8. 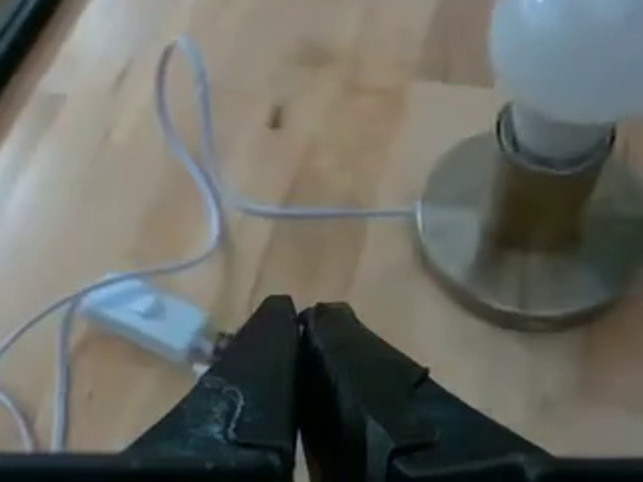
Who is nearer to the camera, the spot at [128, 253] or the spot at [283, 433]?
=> the spot at [283, 433]
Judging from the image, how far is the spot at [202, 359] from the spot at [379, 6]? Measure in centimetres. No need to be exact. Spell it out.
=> twenty-four centimetres
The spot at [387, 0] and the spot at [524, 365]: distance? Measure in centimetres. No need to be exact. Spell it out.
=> twenty-four centimetres
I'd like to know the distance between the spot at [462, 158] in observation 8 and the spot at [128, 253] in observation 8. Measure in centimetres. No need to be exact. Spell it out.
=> eighteen centimetres
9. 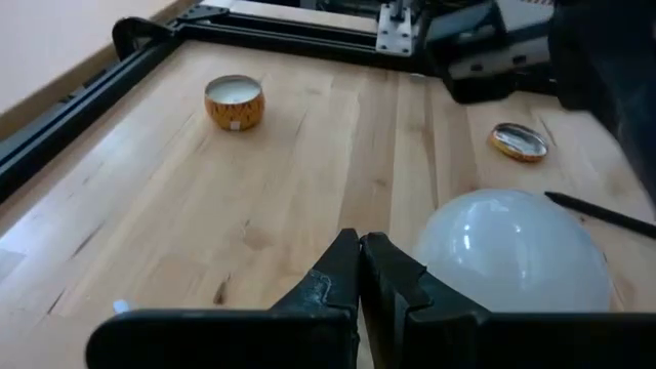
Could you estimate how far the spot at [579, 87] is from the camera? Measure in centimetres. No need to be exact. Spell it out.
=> fourteen centimetres
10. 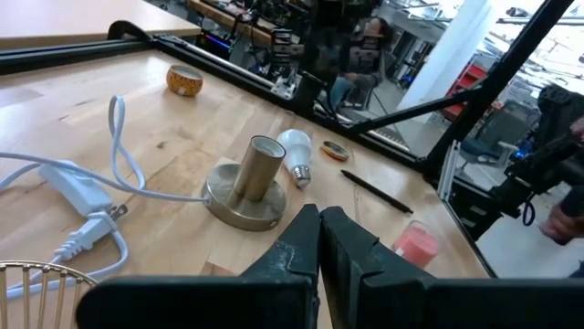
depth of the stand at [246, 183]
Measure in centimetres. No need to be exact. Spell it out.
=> thirty-two centimetres
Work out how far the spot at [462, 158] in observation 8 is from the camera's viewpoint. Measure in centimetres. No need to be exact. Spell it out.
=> thirty-four centimetres
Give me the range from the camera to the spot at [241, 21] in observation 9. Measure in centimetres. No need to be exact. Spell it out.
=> fifty-one centimetres
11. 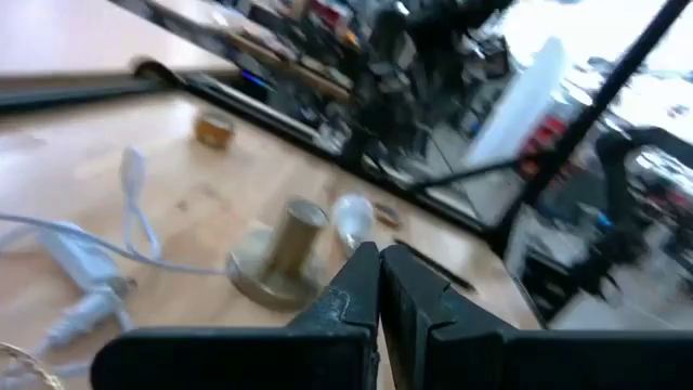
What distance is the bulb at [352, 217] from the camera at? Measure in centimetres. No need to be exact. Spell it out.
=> forty-six centimetres
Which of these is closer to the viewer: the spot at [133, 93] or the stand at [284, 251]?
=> the stand at [284, 251]
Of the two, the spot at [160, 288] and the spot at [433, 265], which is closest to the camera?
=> the spot at [160, 288]
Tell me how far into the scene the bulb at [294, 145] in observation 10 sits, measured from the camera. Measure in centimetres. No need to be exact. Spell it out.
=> forty-six centimetres
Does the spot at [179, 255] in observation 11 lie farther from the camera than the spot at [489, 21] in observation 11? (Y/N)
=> N
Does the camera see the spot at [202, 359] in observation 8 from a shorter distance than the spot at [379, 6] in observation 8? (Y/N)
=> Y
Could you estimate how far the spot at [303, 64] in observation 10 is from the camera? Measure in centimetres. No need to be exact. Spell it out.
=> forty-eight centimetres
